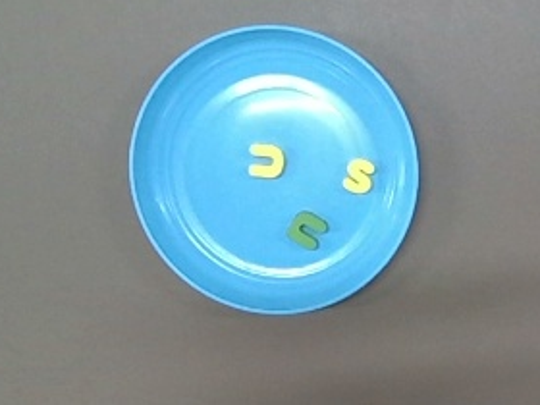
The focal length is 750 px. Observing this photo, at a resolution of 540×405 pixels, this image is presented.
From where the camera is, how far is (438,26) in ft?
1.680

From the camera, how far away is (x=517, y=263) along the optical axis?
519 mm

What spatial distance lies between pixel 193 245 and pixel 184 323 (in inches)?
2.45

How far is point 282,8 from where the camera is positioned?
53.0 centimetres

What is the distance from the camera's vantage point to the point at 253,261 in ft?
1.792

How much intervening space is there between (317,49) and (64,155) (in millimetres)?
197

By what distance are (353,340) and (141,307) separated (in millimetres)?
158

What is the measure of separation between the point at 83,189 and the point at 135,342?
0.117 m

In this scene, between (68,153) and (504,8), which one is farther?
(68,153)

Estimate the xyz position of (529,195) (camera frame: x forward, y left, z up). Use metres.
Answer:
(0.513, -0.184, 0.006)

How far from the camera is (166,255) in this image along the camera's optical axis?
54.2 cm

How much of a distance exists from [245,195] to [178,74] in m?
0.093

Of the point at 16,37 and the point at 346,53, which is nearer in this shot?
the point at 346,53

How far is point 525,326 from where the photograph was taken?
1.716 feet

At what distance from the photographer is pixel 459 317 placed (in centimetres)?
53.1

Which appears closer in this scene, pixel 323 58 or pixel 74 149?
pixel 323 58

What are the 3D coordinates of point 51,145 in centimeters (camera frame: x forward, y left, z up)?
(57.0, 15.1, 3.9)

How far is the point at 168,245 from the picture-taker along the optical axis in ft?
1.784

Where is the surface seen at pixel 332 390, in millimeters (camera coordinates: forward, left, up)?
(554, -47, -141)

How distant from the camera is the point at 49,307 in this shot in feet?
1.920

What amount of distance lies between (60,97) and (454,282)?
0.308m
